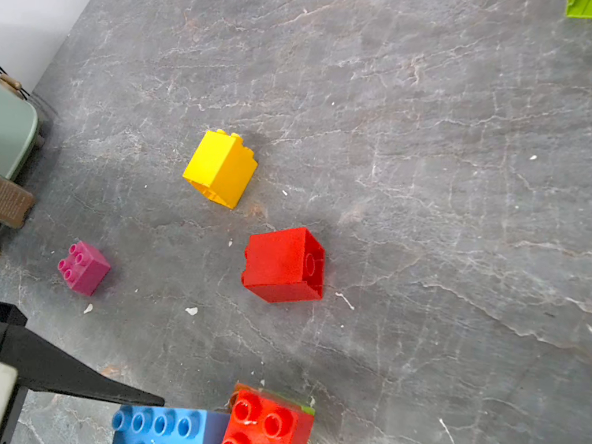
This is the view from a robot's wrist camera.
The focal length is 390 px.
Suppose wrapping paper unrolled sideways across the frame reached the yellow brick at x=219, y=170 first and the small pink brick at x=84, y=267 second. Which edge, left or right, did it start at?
right
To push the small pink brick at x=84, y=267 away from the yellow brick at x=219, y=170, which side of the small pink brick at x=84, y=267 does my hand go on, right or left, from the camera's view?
right
